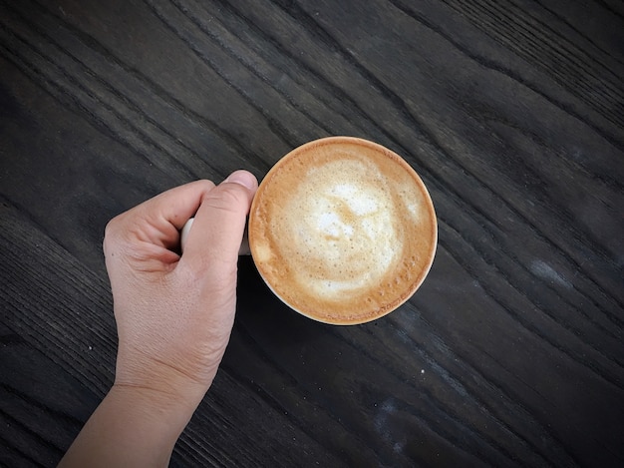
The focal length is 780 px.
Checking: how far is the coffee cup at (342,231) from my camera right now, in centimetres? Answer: About 37.6 centimetres
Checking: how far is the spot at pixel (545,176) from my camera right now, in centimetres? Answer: About 40.9 centimetres
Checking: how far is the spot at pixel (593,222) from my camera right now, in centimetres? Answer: About 40.9 centimetres
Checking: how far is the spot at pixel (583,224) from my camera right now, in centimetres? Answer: About 40.9 centimetres
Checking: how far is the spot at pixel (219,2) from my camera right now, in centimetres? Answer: About 40.6 centimetres
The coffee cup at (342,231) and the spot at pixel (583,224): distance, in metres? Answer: About 0.132 metres
